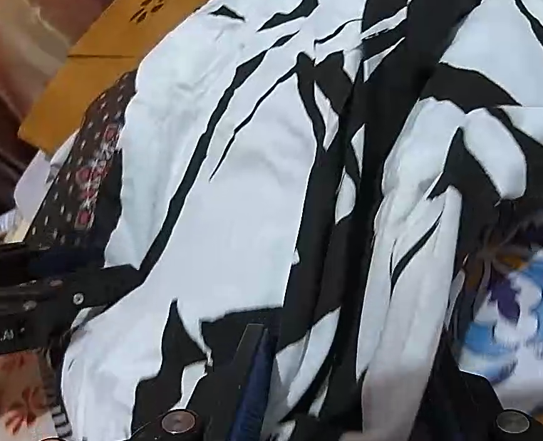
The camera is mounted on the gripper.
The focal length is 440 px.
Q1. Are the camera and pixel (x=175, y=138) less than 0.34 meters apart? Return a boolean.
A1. True

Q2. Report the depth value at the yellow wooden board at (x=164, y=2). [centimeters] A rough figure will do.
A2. Roughly 59 centimeters from the viewpoint.

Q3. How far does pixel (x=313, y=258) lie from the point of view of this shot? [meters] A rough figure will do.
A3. Roughly 0.12 meters from the viewpoint.

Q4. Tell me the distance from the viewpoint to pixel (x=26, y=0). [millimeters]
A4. Around 1221 millimeters.

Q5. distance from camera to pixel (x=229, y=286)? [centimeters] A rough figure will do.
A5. It's about 14 centimeters away.

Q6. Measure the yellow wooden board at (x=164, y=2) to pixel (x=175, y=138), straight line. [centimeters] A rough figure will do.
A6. That's roughly 47 centimeters.

